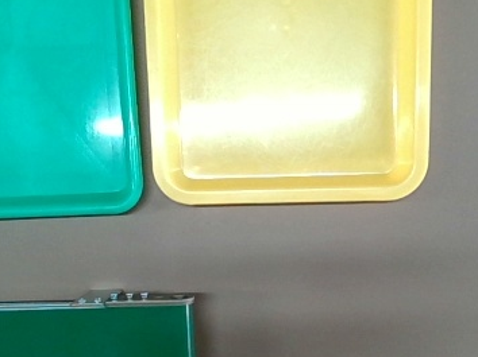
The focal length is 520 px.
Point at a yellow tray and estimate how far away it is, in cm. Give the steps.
Pixel: (288, 38)
Opposite edges: (149, 68), (428, 68)
Size in the image = 428 − 149 = 279 px
Actual size ≈ 26.4 cm
Distance from the camera = focal length × actual size ÷ size in the image = 520 × 26.4 ÷ 279 = 49.2 cm
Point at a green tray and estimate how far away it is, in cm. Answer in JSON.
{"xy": [2, 31], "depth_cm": 51.7}
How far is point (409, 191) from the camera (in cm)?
50.4
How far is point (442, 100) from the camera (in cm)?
51.2
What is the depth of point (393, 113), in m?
0.515
